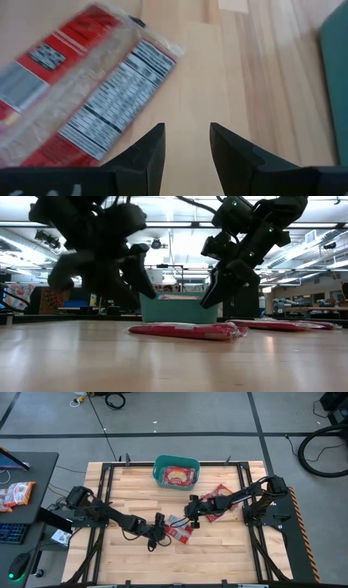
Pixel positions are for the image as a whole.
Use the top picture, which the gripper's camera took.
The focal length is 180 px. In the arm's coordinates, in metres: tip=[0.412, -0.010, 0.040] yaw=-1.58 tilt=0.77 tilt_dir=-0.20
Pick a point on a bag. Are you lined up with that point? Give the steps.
Bag: pixel (81, 93)
Going straight down, the gripper lands at: (175, 140)
Gap right in the image ≈ -0.082 m
Gap up in the image ≈ 0.037 m
Image right, in the arm's axes = (cos(yaw), sin(yaw)) = (cos(-1.58), sin(-1.58)) = (-0.009, -1.000)
Image up, in the arm's axes = (-sin(yaw), cos(yaw)) = (1.000, -0.009)
Move = gap right × image right + gap up × image up = -0.082 × (-0.009, -1.000) + 0.037 × (1.000, -0.009) = (0.038, 0.082) m
New position = tip + move = (0.412, -0.010) + (0.038, 0.082) = (0.450, 0.072) m
Length of the move = √(0.038² + 0.082²) = 0.090 m
Lined up (within 0.02 m)? 0.090 ≥ 0.02, so no
